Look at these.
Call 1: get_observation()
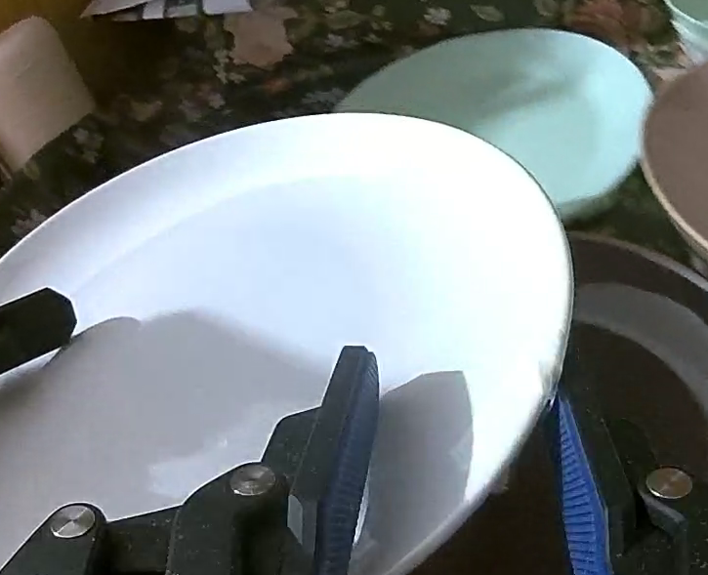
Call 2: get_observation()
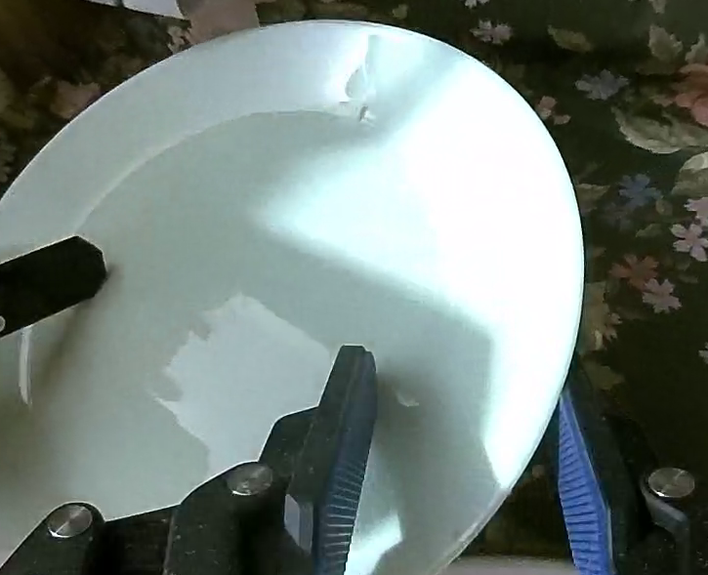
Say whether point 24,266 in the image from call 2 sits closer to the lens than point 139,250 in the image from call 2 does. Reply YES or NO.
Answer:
YES
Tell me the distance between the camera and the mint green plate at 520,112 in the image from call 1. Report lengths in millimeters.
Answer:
312mm
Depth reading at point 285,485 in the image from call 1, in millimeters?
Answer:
85mm
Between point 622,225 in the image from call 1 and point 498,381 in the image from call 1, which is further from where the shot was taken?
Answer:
Point 622,225 in the image from call 1
